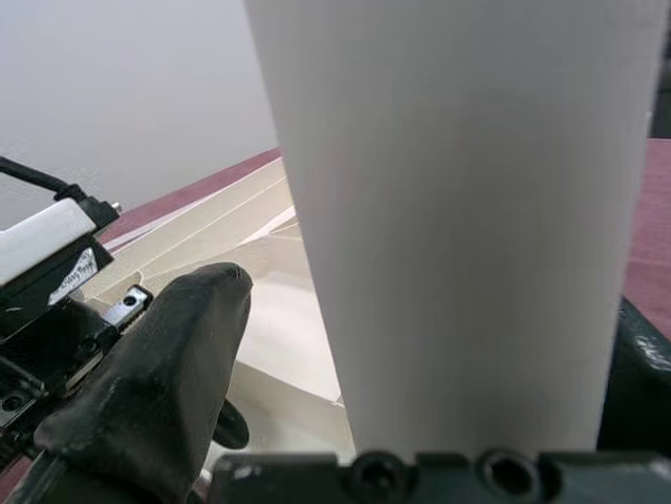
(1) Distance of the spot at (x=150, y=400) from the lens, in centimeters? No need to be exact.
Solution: Around 6 centimeters.
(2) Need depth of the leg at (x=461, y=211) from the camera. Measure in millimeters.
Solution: Roughly 51 millimeters.
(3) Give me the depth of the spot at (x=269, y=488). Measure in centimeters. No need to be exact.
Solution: Its depth is about 5 centimeters.
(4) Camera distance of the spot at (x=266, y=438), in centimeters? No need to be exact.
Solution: I'd say 20 centimeters.
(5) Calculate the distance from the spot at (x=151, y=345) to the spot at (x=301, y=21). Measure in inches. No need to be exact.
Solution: About 2 inches.
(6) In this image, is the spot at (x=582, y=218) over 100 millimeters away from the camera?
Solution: No.
